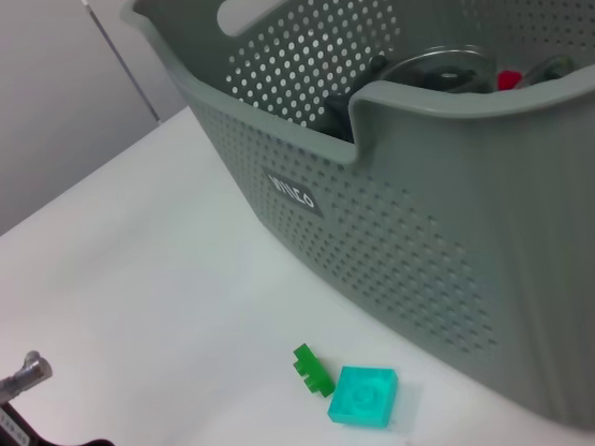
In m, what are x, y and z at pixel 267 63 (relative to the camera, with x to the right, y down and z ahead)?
(-0.024, -0.126, 0.514)

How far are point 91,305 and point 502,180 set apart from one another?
42.1 cm

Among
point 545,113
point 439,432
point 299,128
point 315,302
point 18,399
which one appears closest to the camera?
point 545,113

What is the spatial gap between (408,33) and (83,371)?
381mm

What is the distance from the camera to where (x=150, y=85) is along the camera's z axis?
85.5cm

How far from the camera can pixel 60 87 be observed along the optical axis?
2.628ft

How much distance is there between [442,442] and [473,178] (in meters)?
0.17

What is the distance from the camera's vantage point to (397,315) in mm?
355

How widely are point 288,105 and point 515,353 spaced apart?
1.028 feet

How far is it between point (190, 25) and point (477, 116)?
0.33m

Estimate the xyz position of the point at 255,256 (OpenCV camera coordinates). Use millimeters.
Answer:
(-32, 26, 503)

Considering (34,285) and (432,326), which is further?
(34,285)

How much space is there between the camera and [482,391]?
0.34 meters

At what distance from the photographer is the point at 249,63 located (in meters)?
0.51

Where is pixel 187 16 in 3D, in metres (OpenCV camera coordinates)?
(-0.078, -0.146, 0.463)

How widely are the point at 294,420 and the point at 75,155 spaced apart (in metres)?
0.58

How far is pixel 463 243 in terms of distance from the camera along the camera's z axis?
0.814 ft

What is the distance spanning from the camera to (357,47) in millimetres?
549

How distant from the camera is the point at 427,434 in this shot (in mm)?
337

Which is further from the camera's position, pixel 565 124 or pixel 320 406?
pixel 320 406

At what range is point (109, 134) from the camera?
85.2 centimetres

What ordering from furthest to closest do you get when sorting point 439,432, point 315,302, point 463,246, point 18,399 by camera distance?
point 18,399 → point 315,302 → point 439,432 → point 463,246

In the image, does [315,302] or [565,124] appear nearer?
[565,124]
